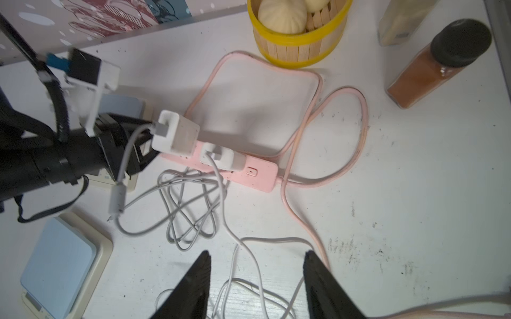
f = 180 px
If I want a cropped picture showing the white charger block near 178,143 without the pink power strip near 258,175, should I cut from the right or left side?
Answer:
right
If you flipped this picture across its vertical axis, on which side of the pink power strip near 258,175 would the white charger block near 178,143 be: right or left?
Answer:
right
